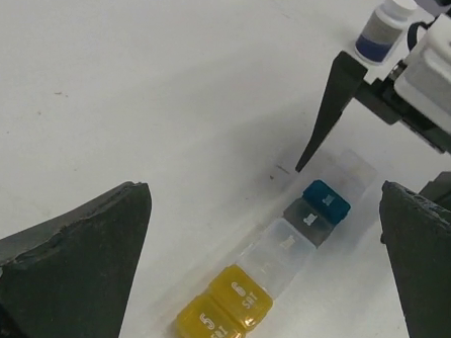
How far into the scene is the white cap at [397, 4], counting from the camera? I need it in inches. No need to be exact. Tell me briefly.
19 inches, roughly.
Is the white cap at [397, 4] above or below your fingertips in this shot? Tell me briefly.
The white cap at [397, 4] appears above the fingertips in the shot.
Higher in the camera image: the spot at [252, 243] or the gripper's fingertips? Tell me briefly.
In the camera image, the gripper's fingertips appear higher than the spot at [252, 243].
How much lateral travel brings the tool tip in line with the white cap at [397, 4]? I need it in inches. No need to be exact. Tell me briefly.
Probably 6 inches to the right.
